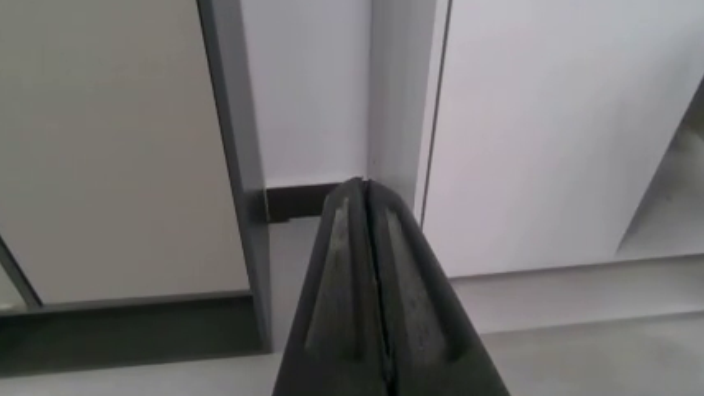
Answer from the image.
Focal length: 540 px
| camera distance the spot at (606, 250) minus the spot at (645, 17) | 17.5 cm |
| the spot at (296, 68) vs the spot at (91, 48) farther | the spot at (296, 68) |
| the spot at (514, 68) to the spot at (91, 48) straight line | 32.4 cm |
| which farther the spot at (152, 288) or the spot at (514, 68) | the spot at (152, 288) |
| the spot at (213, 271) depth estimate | 54.5 cm |
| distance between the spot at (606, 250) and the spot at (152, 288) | 49.6 cm |
